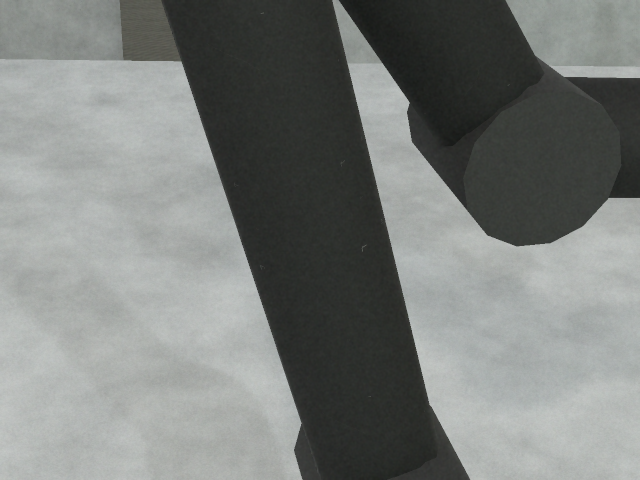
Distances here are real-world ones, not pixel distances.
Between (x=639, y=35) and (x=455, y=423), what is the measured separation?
166.9 centimetres

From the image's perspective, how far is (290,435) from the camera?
1.723 feet

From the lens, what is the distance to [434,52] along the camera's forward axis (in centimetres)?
28.1

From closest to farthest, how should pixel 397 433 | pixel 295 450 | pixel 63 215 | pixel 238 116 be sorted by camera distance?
pixel 238 116 < pixel 397 433 < pixel 295 450 < pixel 63 215

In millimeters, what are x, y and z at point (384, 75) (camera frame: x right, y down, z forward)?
(67, -171, 1047)

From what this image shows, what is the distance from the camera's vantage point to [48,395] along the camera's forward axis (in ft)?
1.802

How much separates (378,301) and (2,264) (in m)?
0.459

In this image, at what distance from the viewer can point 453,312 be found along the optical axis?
2.092 feet

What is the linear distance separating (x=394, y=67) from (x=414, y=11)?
0.026 m

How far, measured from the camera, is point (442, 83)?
289mm

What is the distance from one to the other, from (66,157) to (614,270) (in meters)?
0.446

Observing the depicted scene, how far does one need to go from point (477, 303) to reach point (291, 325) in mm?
387

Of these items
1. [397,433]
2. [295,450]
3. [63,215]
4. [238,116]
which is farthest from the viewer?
[63,215]

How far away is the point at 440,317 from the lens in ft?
2.074

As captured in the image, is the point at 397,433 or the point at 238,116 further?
the point at 397,433

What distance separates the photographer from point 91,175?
2.641ft

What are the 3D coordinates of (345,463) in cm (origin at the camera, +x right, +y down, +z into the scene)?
(0.8, 6.7, 30.3)

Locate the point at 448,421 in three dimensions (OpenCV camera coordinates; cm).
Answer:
(6.9, 9.7, 54.0)

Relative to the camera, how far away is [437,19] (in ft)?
0.893

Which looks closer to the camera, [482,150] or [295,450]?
[482,150]

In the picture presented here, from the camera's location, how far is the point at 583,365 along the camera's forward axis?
59.0cm

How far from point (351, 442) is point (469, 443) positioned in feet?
0.794

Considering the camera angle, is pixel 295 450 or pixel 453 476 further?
pixel 295 450
